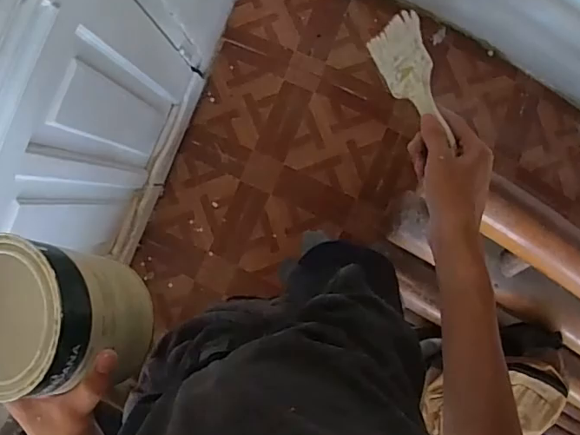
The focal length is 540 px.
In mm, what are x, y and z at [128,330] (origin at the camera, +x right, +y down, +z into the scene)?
(-114, 81, 363)

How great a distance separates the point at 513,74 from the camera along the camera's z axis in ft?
4.685

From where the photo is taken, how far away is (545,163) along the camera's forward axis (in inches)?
54.94

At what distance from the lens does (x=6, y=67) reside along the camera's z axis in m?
0.543

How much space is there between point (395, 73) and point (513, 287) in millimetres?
547

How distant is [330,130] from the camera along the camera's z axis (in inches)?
55.73

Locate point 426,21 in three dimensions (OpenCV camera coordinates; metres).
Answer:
(0.426, -0.565, 1.459)

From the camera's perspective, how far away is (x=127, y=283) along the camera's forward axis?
38.1cm

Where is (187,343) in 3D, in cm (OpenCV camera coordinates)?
(-10.5, 13.1, 54.1)

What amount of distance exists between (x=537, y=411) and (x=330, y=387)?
2.370ft

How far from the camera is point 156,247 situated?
4.632 ft

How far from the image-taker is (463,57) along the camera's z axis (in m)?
1.400

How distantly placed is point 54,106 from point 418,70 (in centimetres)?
50.3

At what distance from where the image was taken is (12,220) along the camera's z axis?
0.718m

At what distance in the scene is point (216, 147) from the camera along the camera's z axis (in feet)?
4.634

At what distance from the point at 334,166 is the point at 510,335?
2.148 ft
